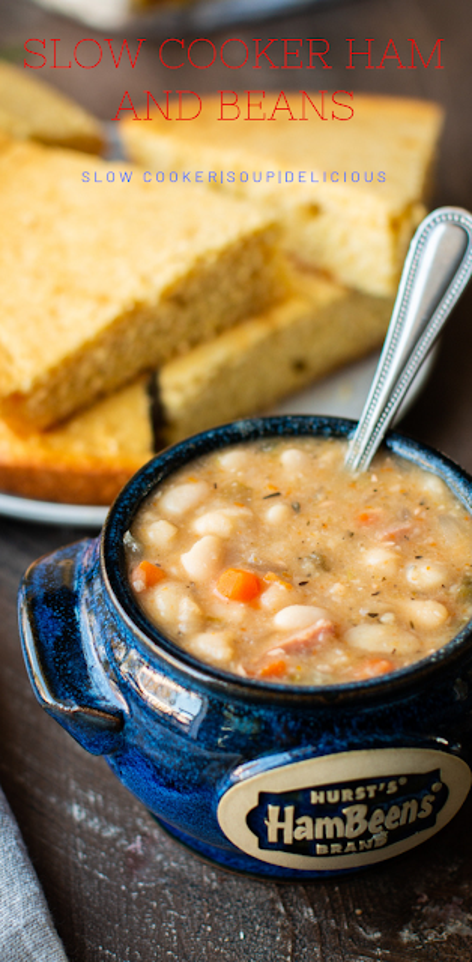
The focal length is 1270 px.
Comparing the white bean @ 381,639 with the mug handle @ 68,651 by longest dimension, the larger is the mug handle.
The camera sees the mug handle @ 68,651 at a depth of 0.325 meters.
